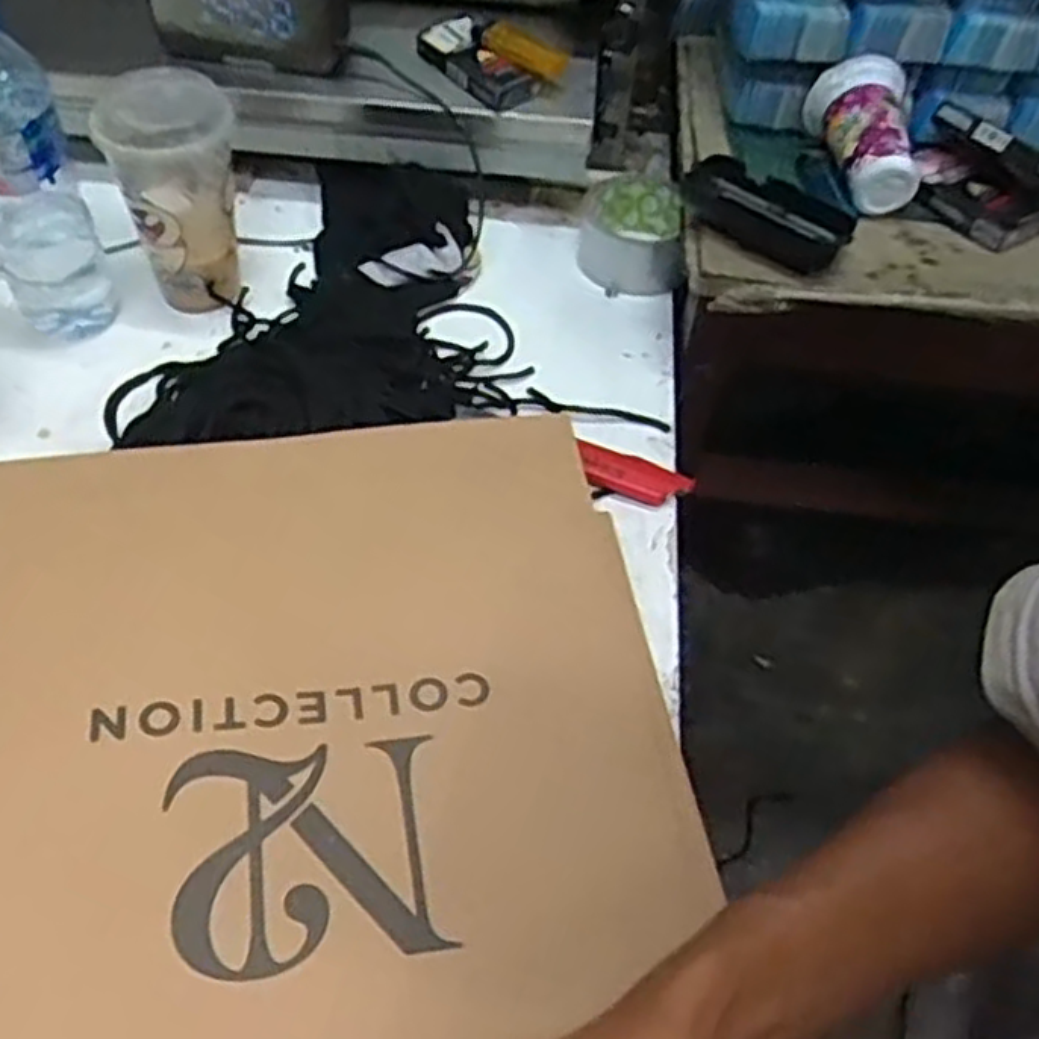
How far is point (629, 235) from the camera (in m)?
0.747
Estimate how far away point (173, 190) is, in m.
0.650
